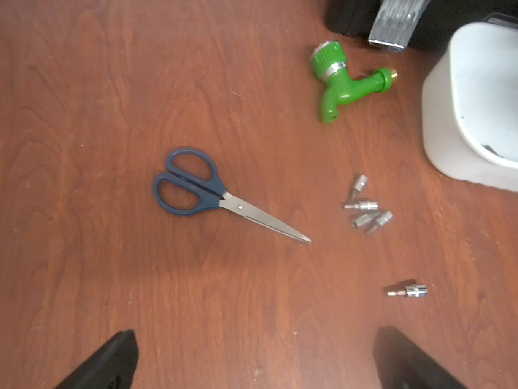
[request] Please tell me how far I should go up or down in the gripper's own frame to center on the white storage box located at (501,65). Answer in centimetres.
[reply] up: 7.5
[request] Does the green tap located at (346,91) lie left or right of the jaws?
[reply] right
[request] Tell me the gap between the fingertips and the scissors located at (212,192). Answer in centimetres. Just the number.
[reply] 18.2
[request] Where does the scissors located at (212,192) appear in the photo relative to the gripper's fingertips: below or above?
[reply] Above.
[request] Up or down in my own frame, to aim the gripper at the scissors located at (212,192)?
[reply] down
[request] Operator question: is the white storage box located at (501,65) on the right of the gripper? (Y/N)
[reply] Y.
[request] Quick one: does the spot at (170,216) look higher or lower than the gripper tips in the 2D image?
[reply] Higher.
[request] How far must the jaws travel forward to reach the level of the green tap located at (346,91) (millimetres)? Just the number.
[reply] 248
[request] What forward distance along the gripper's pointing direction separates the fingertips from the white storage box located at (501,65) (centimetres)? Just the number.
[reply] 29.5
